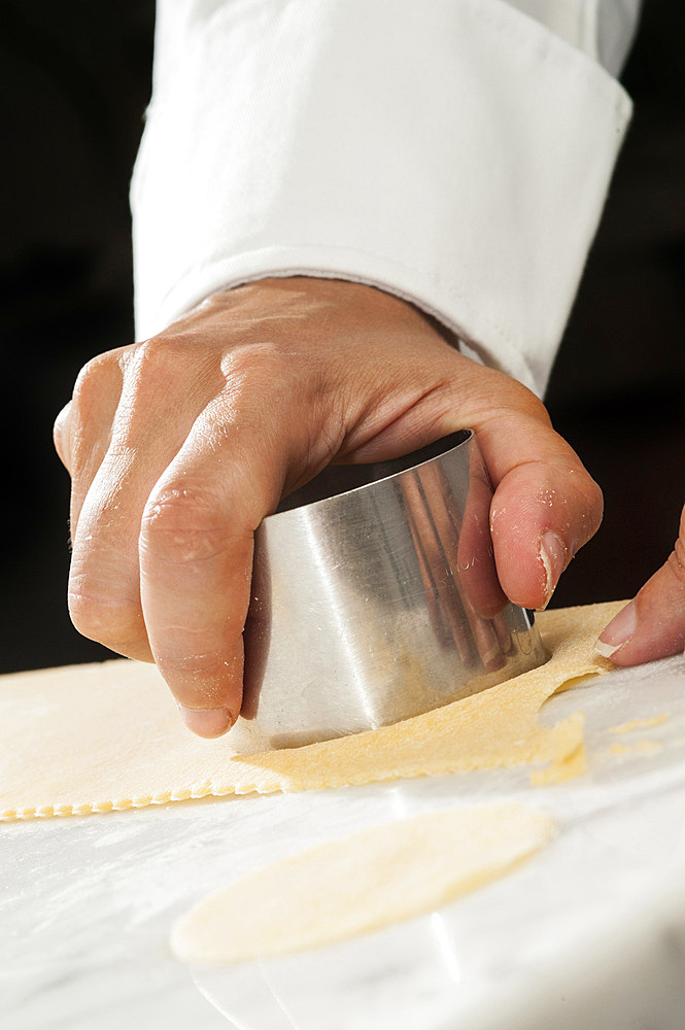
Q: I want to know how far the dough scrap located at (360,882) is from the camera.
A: 0.300 m
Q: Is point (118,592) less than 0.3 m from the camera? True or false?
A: False
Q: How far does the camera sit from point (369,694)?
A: 0.397 m
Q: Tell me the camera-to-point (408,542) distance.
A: 0.396 m
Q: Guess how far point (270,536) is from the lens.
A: 0.398 m
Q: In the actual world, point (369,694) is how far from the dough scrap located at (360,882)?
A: 0.101 m
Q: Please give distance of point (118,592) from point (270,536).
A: 0.056 m
